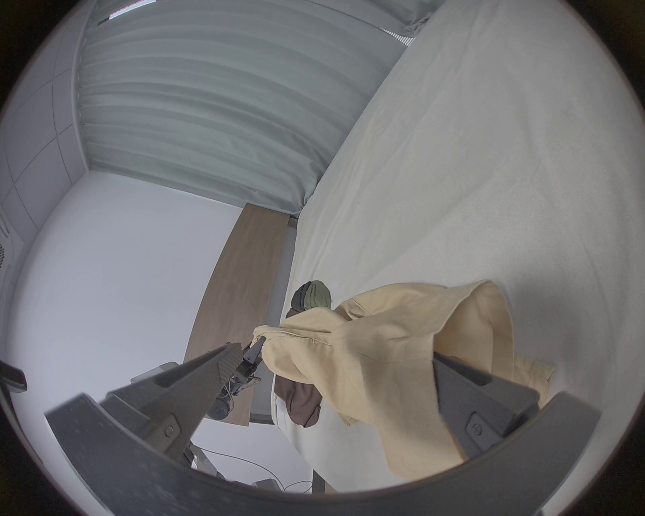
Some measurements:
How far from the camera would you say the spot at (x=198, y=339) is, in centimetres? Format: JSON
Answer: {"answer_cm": 77.1}
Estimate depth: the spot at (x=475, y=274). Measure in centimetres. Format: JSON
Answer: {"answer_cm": 16.4}
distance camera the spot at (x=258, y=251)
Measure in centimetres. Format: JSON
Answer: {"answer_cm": 119.3}
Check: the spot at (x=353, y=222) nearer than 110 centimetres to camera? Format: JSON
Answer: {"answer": true}
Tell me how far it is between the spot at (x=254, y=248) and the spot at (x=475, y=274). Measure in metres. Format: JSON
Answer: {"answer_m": 1.227}
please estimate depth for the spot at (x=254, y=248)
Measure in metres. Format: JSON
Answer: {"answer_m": 1.194}
